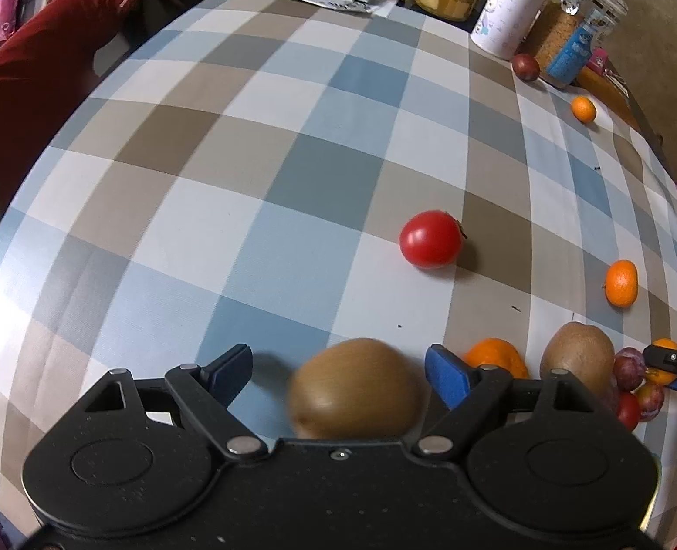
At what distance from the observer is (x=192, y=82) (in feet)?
0.747

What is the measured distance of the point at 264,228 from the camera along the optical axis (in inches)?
7.45

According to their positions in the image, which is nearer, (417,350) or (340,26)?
(417,350)

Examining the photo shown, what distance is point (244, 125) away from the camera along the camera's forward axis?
21.6 centimetres

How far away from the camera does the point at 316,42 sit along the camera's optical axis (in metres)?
0.270

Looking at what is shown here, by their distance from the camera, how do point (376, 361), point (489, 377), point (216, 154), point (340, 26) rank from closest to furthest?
1. point (489, 377)
2. point (376, 361)
3. point (216, 154)
4. point (340, 26)

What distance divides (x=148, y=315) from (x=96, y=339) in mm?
39

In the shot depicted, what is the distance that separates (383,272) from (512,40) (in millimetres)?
381

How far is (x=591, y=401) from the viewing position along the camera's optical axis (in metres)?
0.069

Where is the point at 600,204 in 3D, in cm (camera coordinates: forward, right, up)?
(25.7, 28.0, 7.5)

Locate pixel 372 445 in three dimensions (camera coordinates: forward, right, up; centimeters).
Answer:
(6.1, 0.7, -3.6)

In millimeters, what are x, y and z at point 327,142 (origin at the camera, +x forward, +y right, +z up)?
(220, -8, 95)

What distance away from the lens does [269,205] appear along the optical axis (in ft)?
0.641

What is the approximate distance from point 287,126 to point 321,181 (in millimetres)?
57

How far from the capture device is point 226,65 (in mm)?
241

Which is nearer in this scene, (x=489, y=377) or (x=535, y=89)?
(x=489, y=377)

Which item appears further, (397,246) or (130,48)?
(130,48)

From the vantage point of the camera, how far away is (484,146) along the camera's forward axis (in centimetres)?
24.7

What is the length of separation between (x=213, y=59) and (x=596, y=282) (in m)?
0.405

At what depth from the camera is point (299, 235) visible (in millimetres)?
191

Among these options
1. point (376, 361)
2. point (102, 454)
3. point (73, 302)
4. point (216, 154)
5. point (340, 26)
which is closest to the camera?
point (102, 454)

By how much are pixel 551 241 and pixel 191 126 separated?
0.298 meters

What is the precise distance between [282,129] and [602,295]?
300mm
